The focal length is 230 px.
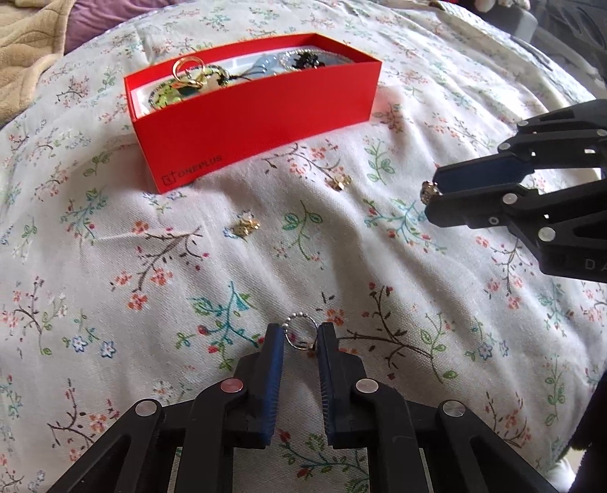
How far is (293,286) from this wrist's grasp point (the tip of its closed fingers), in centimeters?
2.1

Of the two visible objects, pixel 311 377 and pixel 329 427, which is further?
pixel 311 377

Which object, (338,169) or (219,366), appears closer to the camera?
(219,366)

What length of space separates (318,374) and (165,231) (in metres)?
0.110

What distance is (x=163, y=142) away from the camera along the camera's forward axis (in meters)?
0.134

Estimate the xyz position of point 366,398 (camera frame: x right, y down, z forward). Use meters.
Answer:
(0.018, 0.041, 0.072)

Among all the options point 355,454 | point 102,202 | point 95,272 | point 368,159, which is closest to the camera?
point 355,454

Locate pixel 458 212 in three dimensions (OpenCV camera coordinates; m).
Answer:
(0.075, -0.021, 0.120)

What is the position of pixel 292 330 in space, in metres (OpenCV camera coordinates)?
(-0.005, 0.035, 0.126)

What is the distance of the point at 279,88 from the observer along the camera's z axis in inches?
5.86

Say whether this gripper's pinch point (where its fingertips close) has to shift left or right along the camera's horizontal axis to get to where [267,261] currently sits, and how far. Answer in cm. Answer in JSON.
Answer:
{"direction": "left", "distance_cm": 1.9}

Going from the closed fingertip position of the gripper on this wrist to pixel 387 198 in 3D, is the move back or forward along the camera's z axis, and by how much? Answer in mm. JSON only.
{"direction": "forward", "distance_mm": 41}

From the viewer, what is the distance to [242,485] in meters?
0.084

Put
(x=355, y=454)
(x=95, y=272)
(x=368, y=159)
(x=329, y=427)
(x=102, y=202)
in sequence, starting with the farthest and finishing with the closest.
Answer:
(x=368, y=159) > (x=102, y=202) > (x=95, y=272) > (x=355, y=454) > (x=329, y=427)

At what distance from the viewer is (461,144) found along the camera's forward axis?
0.663 feet

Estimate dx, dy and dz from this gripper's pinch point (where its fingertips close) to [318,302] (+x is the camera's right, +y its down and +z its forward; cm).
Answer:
(0.7, -1.2, 0.3)

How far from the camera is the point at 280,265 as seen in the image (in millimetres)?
143

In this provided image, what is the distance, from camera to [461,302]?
0.432 ft

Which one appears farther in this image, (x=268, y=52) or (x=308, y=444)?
(x=268, y=52)

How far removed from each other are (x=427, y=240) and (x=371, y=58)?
5.82 inches

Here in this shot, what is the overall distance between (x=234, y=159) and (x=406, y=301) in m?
0.137

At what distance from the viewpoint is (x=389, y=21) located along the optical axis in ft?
1.187

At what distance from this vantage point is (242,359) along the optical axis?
97 millimetres

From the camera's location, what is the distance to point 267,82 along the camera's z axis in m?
0.141

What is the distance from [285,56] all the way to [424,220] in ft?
0.558

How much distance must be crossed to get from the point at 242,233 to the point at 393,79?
0.250m

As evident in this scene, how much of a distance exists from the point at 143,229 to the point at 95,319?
5.9cm
